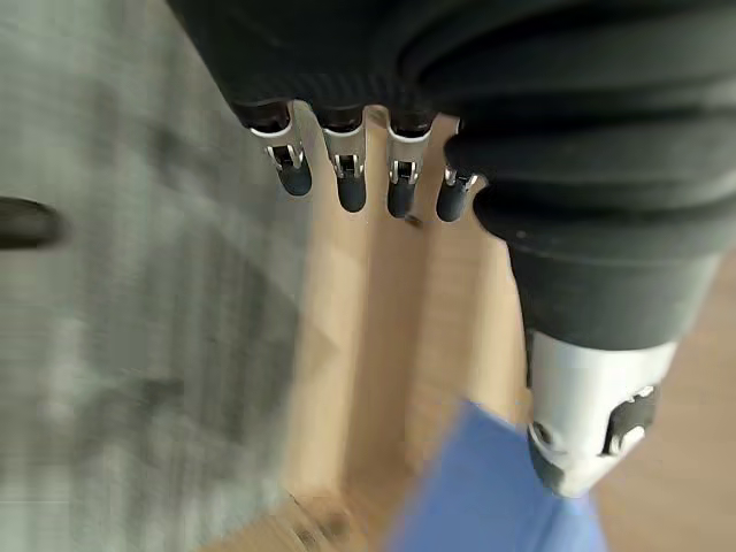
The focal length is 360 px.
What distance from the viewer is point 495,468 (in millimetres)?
146

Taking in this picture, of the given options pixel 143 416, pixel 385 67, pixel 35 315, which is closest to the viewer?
pixel 385 67

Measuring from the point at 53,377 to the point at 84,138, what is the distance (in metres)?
0.36

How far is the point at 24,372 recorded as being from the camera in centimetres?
51.8

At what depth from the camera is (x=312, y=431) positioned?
73.8 centimetres

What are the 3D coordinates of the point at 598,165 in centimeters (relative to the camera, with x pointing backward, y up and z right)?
(-4.4, 1.6, 2.8)

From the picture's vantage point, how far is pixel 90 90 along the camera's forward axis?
0.52 m

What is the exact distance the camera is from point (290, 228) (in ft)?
2.54

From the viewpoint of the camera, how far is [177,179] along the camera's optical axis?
0.61m

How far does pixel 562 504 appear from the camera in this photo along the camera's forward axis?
12.9 centimetres

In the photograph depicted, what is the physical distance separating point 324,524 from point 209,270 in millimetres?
523

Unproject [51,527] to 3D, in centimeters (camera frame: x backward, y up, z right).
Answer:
(-56.5, -37.0, -51.8)

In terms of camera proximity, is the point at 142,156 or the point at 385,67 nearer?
the point at 385,67

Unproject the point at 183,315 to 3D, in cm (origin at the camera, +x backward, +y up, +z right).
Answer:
(-65.5, -3.6, -35.0)

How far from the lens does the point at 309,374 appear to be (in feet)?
2.44

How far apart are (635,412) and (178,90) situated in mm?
737

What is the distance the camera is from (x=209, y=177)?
648mm

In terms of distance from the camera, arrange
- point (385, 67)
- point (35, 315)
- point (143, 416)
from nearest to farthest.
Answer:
point (385, 67), point (35, 315), point (143, 416)

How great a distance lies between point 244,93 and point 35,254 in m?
0.62

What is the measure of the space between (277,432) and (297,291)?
0.32 m

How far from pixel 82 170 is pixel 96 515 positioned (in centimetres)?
56.7

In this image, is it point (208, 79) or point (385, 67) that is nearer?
point (385, 67)
